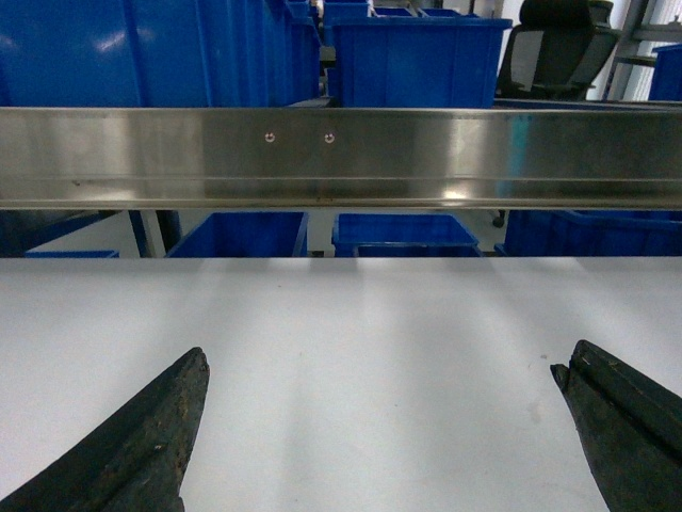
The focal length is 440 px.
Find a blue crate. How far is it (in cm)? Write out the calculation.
Position in the image: (432, 63)
Endpoints: (337, 61), (497, 61)
Apparent size = 497 − 337 = 160 px
Actual size ≈ 31.1 cm
Depth = focal length × actual size / apparent size = 440 × 31.1 / 160 = 85.5 cm
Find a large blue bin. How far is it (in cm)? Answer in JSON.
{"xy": [536, 234], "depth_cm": 93.4}
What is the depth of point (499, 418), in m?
0.33
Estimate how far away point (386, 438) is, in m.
0.31
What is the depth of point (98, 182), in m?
0.43
